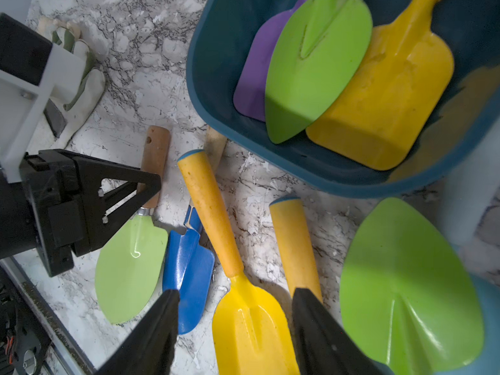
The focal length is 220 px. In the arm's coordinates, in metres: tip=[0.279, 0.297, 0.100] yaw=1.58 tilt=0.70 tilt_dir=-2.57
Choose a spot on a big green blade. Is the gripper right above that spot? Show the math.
Big green blade: at (409, 303)
Going straight down, the gripper lands at: (277, 259)
Gap right in the image ~ 0.084 m
Gap up in the image ~ -0.013 m
Image right, in the arm's axes = (cos(yaw), sin(yaw)) = (cos(1.58), sin(1.58)) = (-0.009, 1.000)
Image up, in the arm's axes = (-sin(yaw), cos(yaw)) = (-1.000, -0.009)
Move = gap right * image right + gap up * image up = 0.084 * (-0.009, 1.000) + (-0.013) * (-1.000, -0.009) = (0.012, 0.084) m
Goal = tip + move = (0.279, 0.297) + (0.012, 0.084) = (0.291, 0.381) m
Length of the move = sqrt(0.012**2 + 0.084**2) = 0.085 m
Lined up (within 0.02 m)? 0.085 >= 0.02, so no
